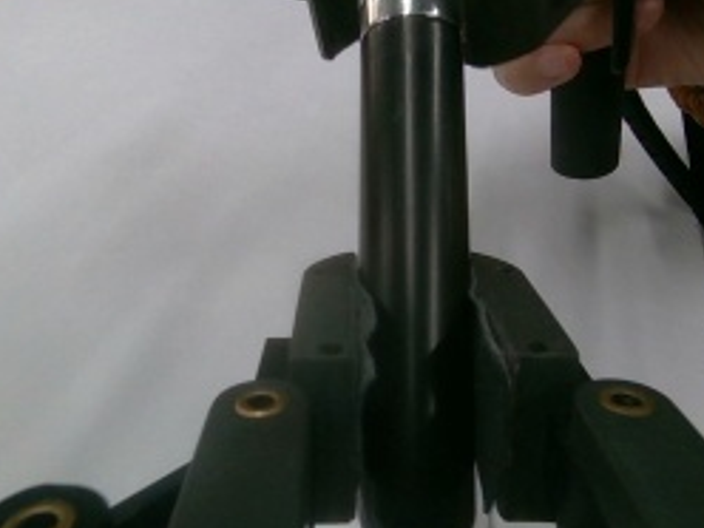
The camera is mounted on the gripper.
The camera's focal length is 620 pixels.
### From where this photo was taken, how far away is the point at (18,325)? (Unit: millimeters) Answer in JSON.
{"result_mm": 215}

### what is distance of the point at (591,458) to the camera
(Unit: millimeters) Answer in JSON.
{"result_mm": 63}

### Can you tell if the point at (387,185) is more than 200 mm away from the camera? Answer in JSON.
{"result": false}

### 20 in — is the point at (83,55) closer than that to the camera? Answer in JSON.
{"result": true}

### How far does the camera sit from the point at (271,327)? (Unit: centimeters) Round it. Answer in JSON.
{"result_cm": 23}

